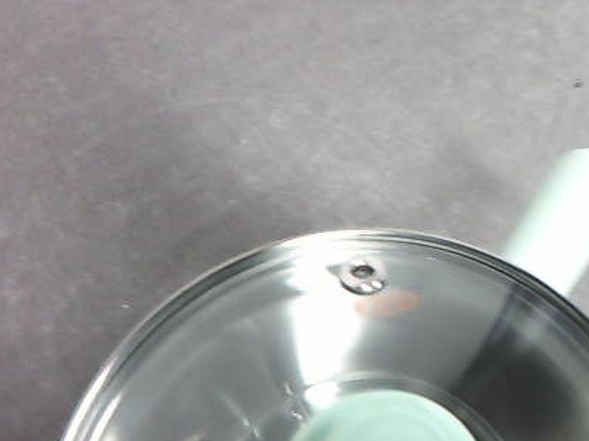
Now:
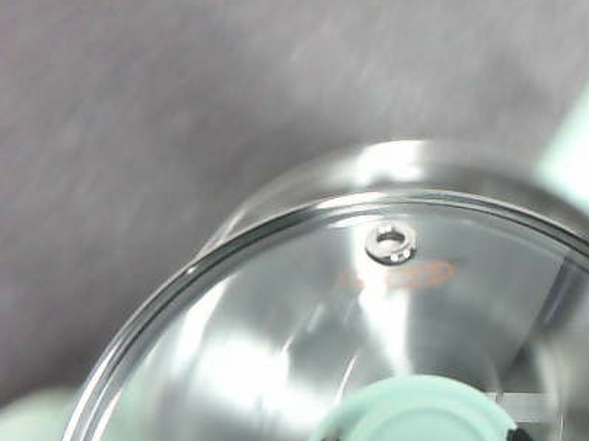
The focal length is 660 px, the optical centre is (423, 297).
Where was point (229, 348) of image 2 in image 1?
out of view
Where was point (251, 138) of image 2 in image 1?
[194, 229]
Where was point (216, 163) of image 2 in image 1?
[155, 255]
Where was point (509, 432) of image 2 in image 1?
moved
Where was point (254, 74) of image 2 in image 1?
[199, 164]
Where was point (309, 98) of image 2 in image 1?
[256, 187]
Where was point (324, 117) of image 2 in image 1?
[271, 206]
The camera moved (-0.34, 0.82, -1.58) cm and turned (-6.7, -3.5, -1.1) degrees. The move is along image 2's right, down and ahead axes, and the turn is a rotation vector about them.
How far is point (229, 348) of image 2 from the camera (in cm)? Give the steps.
In image 1: out of view, so can't triangulate
Depth ≈ 17.2 cm
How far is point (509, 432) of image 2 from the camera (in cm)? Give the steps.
In image 1: it moved, so can't triangulate
Depth ≈ 11.8 cm
